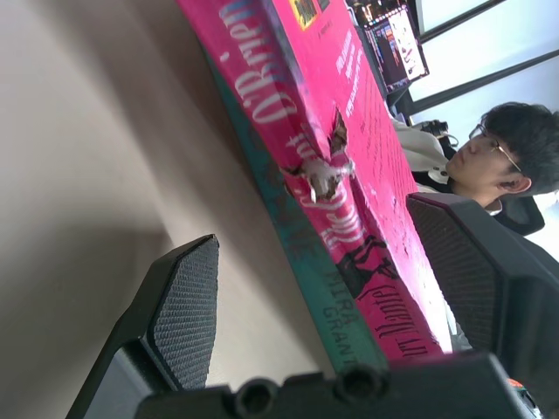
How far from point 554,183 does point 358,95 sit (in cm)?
85.8

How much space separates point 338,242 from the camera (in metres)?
0.11

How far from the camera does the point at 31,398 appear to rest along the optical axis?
0.215ft

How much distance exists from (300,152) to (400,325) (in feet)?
0.29

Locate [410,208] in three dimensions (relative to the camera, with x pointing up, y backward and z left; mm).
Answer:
(1, -104, -39)

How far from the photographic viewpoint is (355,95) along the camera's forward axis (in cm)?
15.0

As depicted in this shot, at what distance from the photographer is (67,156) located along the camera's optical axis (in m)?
0.08

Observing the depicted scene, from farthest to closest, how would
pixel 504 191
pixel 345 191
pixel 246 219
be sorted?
pixel 504 191 > pixel 246 219 > pixel 345 191

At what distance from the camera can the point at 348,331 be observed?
19.3cm

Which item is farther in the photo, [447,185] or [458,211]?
[447,185]

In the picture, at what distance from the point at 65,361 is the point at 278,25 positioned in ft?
0.28

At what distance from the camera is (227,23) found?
75 mm

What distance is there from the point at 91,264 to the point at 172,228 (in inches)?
1.34

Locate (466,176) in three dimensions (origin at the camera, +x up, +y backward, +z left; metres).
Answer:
(0.084, -0.826, -0.451)

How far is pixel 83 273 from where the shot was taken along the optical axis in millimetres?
80

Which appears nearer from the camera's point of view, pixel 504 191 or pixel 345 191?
pixel 345 191

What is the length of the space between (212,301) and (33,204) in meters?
0.05

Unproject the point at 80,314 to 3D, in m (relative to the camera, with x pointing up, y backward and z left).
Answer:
(-0.024, -0.077, 0.045)

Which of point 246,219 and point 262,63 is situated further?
point 246,219

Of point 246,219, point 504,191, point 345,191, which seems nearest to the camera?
point 345,191

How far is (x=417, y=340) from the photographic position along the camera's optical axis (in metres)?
0.14

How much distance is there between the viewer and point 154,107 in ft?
0.38

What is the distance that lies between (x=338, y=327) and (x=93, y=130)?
0.526 feet
